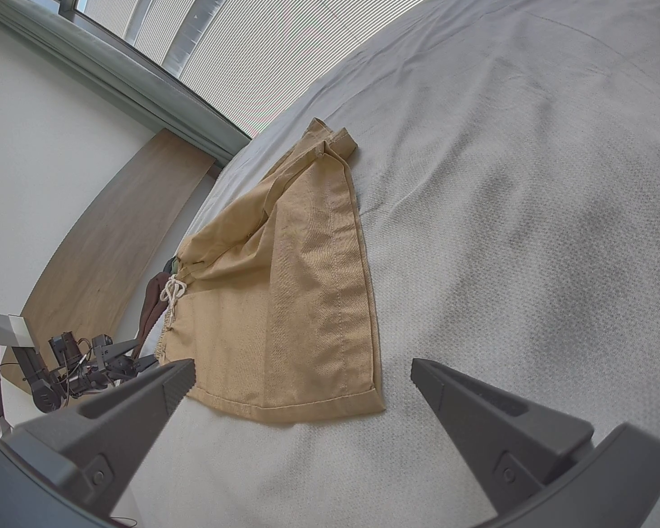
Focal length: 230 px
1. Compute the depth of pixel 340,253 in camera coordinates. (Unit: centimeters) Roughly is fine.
18
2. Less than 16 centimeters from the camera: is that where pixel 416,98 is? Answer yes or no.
No.
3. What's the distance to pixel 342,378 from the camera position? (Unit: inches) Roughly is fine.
5
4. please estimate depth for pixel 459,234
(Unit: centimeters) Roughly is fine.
13
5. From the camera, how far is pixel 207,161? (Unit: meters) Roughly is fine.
1.21
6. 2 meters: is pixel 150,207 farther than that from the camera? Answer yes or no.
No.
